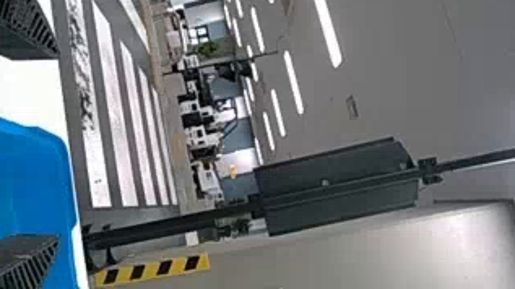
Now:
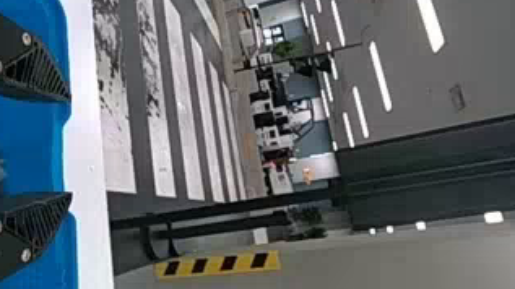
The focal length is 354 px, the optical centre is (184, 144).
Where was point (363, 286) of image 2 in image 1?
[278, 278]
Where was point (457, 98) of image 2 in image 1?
[351, 108]
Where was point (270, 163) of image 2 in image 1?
[198, 161]
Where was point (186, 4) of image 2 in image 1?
[114, 10]
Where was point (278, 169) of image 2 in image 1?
[206, 167]
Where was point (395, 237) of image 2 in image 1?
[303, 235]
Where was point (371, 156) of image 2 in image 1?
[281, 175]
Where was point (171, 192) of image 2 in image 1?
[107, 202]
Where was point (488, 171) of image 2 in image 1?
[364, 186]
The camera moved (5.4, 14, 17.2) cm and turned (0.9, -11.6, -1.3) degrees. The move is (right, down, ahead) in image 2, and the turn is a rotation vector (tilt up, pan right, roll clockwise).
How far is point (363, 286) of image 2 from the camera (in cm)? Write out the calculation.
Match in image 1: (278, 278)
Lens distortion: small
With the camera's turn undone = (278, 278) rotated by (-0.9, 11.6, 1.3) degrees = (358, 298)
Parallax in y = 298 - 286 = 12 px
Pixels from centre = 298 - 144 = 154 px
Depth = (focal length × move down - pixels from centre × move ahead) / parallax = (354 × 14 - 154 × 17.2) / 12 = (4956 - 2648.8) / 12 = 2307.2 / 12 = 192.3 cm
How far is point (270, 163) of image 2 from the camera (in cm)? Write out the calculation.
Match in image 1: (198, 161)
Lens distortion: small
With the camera's turn undone = (198, 161) rotated by (-0.9, 11.6, 1.3) degrees = (271, 168)
Parallax in y = 168 - 163 = 5 px, too small to triangulate
Depth by eye ≈ 946.0 cm
